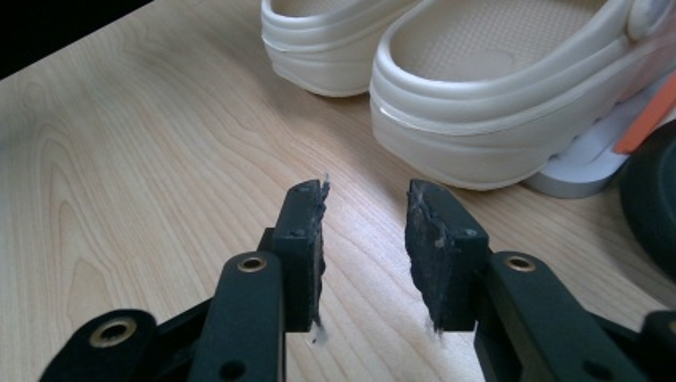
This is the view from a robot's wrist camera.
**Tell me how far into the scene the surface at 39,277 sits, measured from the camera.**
Maybe 20.2 centimetres.

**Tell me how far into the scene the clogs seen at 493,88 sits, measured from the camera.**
Maybe 12.1 centimetres.

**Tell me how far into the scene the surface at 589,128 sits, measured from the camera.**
Maybe 15.9 centimetres.

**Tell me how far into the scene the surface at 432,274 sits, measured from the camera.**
Maybe 8.5 centimetres.

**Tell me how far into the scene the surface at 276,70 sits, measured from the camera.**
Maybe 21.6 centimetres.

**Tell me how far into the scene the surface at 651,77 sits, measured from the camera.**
Maybe 16.5 centimetres.

